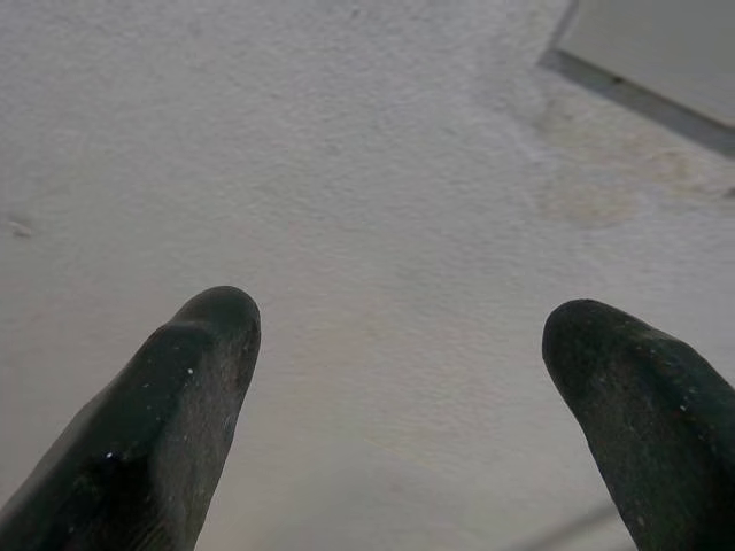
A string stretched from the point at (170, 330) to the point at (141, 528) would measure 2.8 centimeters.
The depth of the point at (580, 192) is 17.2 centimeters.
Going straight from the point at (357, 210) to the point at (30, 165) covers 13.6 centimeters.
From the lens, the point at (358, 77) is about 15.9 centimeters away.
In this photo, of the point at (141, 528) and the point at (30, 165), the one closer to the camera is the point at (141, 528).
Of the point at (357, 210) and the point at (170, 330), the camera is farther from the point at (357, 210).
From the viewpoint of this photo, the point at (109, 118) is 17.7 centimeters away.
